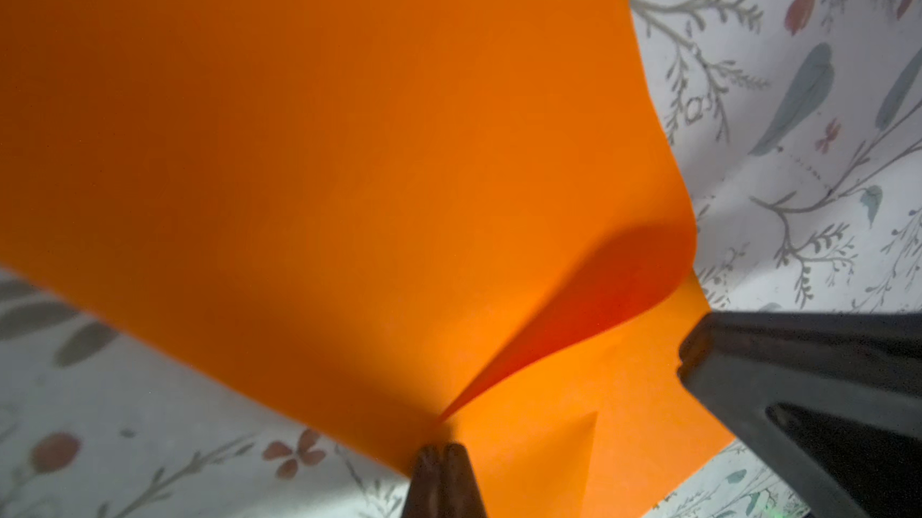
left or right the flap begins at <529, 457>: Right
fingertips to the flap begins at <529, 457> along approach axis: 0.014 meters
